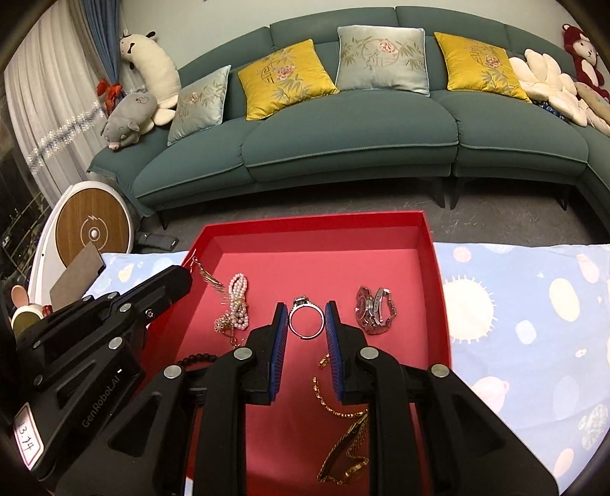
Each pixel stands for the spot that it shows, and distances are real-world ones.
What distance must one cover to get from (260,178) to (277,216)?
24.6 cm

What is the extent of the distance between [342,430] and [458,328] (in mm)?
121

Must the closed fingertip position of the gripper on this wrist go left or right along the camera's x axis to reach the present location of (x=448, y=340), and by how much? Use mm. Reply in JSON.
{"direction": "right", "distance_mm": 84}

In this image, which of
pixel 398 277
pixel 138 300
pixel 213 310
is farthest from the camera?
pixel 213 310

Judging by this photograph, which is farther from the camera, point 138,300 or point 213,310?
point 213,310

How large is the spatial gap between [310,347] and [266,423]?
7.5cm

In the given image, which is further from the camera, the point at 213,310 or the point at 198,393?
the point at 213,310

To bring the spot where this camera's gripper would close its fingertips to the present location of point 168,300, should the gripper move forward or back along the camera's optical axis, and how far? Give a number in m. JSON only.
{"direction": "back", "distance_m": 0.019}

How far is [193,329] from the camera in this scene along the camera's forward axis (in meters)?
0.220

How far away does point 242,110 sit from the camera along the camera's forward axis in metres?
1.044

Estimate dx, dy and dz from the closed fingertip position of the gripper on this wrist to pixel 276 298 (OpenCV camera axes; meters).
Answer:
(-0.029, 0.014, 0.097)

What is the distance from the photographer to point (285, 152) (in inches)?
27.13

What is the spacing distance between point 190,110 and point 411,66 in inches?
43.34

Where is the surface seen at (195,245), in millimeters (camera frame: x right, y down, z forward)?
(-123, -2, 244)

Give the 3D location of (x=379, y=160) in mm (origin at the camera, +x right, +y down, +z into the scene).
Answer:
(219, -257, 641)

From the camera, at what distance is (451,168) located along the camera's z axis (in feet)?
2.149

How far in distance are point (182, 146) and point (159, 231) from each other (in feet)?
1.903

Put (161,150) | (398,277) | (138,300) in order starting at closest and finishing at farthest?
(138,300) → (398,277) → (161,150)

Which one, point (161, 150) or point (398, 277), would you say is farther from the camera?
point (161, 150)

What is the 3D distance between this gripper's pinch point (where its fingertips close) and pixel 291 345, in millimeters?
77

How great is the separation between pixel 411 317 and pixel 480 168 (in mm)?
708

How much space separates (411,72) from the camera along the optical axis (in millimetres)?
697

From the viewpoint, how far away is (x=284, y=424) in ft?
0.459

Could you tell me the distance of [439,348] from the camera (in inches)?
5.00

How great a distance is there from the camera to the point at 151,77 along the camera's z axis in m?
1.071

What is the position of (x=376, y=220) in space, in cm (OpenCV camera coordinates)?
(6.6, -2.5, 21.1)

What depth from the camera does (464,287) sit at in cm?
17.7
